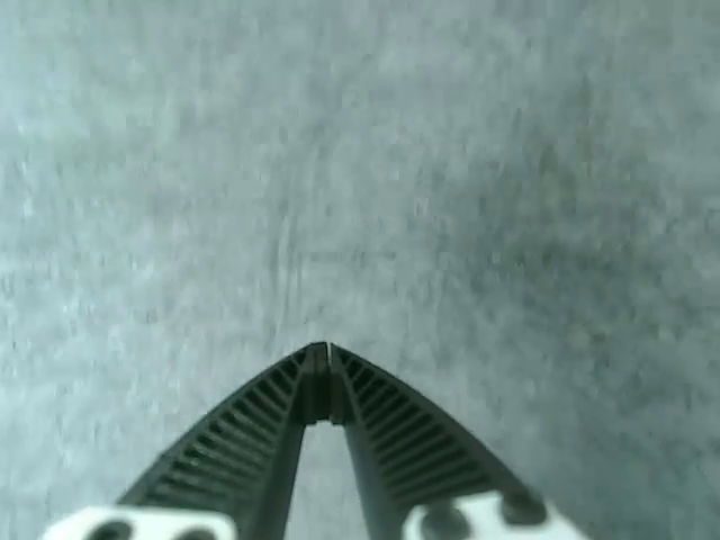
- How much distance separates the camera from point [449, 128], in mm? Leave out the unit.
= 256
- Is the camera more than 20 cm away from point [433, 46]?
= Yes.
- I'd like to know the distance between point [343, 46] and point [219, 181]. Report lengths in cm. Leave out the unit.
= 9
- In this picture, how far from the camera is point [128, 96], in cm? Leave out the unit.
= 27
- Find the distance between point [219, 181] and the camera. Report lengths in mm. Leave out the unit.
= 265
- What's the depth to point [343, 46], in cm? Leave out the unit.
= 26
